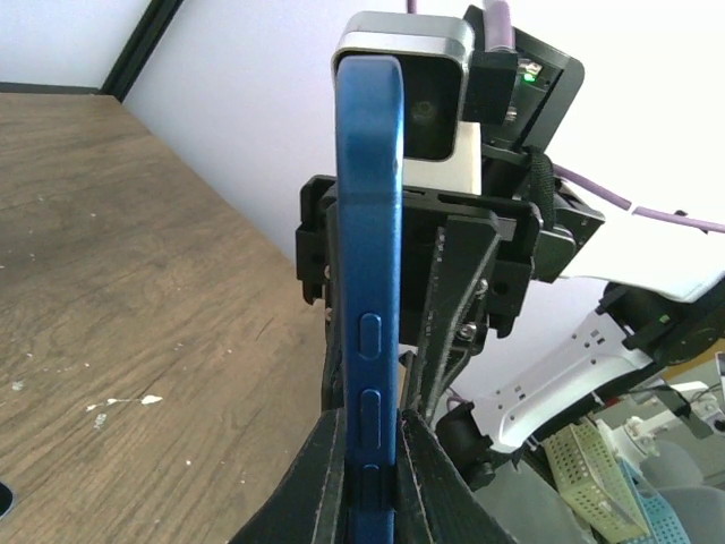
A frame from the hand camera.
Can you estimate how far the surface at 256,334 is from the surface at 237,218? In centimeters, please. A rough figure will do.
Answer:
About 26 centimeters.
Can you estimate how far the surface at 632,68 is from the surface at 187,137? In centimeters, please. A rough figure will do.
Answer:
About 75 centimeters.
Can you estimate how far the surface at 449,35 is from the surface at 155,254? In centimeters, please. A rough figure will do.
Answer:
About 52 centimeters.
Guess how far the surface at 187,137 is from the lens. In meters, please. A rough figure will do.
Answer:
Depth: 0.81 meters.
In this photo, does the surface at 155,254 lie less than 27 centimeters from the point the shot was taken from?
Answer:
no
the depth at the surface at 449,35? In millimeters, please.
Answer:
138 millimeters, roughly.
